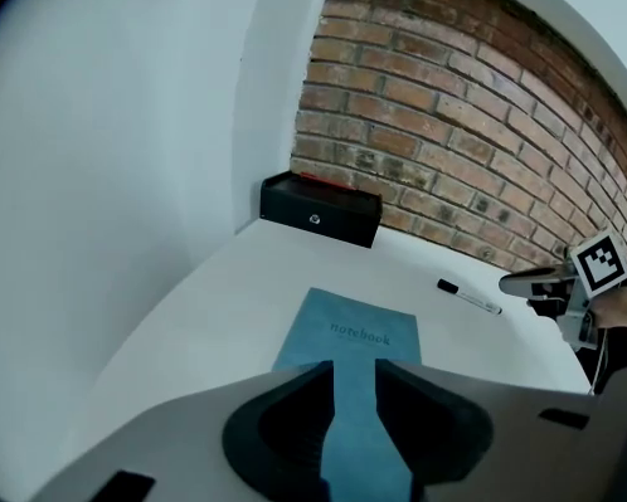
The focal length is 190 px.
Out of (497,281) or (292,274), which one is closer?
(292,274)

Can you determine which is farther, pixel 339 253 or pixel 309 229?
pixel 309 229

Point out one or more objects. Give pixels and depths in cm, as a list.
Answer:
- red strip (326, 181): 45.6 cm
- blue notebook (355, 334): 19.6 cm
- black cap (447, 286): 28.8 cm

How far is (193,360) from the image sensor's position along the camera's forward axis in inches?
6.31

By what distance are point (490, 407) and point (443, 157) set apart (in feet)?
1.614

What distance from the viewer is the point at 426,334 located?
211 mm

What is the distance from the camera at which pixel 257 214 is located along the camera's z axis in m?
0.429

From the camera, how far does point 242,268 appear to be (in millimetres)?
279

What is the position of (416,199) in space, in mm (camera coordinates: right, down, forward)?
(251, -135, 427)

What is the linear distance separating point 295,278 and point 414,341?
18.1 centimetres

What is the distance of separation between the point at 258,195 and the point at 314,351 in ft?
1.130

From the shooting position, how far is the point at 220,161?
0.291 m

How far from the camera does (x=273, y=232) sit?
1.231ft

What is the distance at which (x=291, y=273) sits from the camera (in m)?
0.283

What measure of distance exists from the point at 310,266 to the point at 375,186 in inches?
11.03

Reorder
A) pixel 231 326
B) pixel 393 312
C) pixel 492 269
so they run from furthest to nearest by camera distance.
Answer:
pixel 492 269, pixel 393 312, pixel 231 326

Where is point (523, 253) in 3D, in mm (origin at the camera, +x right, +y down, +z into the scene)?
(629, -10, 370)

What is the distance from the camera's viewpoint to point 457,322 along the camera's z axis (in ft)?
0.751
